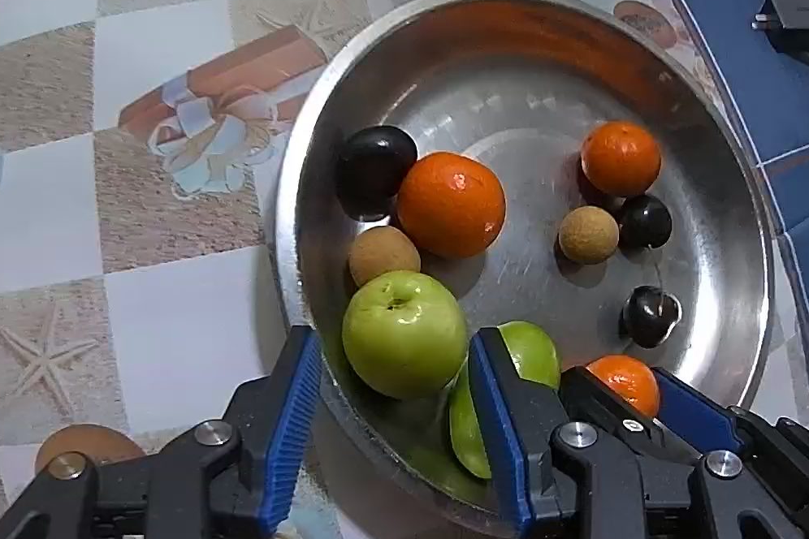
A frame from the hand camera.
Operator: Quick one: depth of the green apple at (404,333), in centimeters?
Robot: Maybe 13.8 cm.
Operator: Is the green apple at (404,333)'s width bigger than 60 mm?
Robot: no
